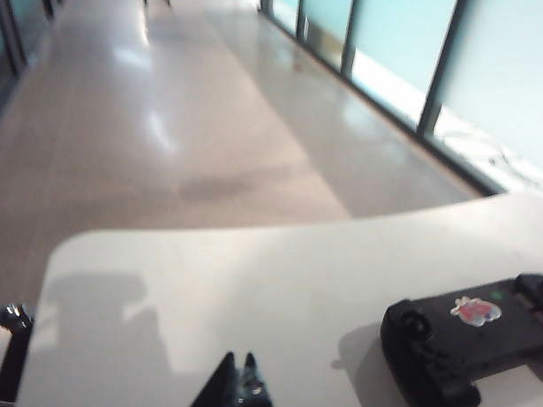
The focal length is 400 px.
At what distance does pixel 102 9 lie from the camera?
4224mm

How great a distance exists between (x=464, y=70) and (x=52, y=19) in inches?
139.25

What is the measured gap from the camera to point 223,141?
2.159 metres

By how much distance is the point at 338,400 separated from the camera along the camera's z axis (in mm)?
348

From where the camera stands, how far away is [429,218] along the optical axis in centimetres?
57.9

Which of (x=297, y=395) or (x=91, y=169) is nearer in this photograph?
(x=297, y=395)

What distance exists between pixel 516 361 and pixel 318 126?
211.6 centimetres

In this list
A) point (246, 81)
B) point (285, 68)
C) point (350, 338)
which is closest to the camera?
point (350, 338)

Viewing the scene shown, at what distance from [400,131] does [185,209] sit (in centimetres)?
146.8

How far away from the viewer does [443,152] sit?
2129 millimetres

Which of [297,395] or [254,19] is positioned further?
[254,19]

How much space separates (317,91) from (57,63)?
1846mm

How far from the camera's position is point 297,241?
20.23 inches

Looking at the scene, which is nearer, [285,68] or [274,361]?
[274,361]

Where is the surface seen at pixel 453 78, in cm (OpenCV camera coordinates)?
(92.0, -63.4, 203.2)

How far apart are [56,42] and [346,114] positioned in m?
2.389

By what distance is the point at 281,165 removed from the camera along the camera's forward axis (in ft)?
6.553

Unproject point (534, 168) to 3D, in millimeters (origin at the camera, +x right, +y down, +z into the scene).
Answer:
(1092, -147, 1659)

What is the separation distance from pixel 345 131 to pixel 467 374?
214.8cm

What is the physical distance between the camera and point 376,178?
1972mm

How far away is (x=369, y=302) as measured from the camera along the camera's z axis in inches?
17.40

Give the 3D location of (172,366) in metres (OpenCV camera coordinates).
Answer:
(-0.089, 0.147, 0.361)

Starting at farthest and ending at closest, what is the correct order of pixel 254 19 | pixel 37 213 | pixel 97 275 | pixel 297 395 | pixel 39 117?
1. pixel 254 19
2. pixel 39 117
3. pixel 37 213
4. pixel 97 275
5. pixel 297 395
